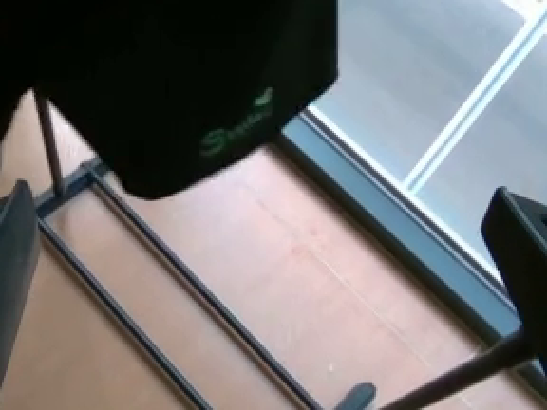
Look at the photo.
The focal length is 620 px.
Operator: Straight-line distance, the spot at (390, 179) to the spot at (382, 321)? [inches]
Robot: About 13.6 in apart.
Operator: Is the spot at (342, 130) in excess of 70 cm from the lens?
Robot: yes
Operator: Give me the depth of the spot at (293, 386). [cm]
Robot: 122.3 cm.
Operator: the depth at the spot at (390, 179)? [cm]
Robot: 148.7 cm.
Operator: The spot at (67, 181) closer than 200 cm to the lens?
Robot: yes
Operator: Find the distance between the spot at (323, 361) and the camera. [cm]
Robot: 127.8 cm, roughly.
